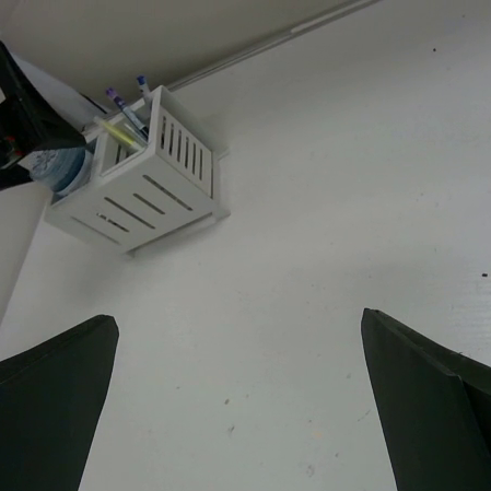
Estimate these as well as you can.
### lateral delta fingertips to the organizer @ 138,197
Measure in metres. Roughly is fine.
It comes to 0.12 metres left.

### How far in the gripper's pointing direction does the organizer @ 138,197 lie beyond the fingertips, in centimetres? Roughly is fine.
Approximately 28 centimetres.

